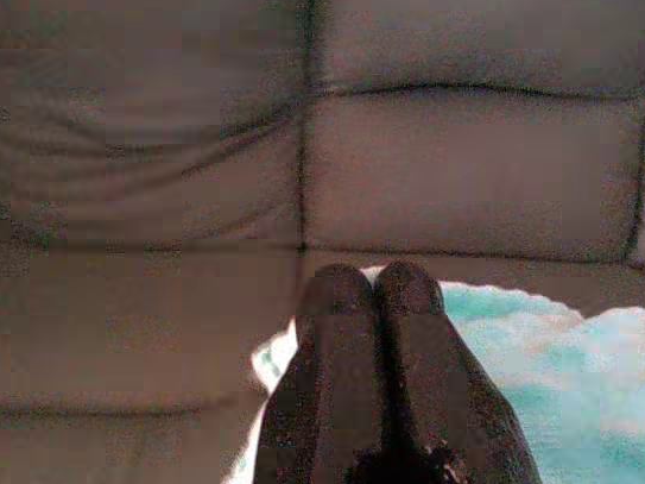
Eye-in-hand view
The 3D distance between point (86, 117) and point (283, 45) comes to 11.9 in.
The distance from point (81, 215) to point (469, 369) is 30.3 in.
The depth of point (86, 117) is 27.8 in.
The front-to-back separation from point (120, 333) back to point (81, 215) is 5.2 in.
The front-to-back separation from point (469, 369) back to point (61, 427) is 17.4 in.
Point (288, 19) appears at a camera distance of 28.4 in.
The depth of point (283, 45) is 28.9 in.
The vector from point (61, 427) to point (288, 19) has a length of 23.8 in.
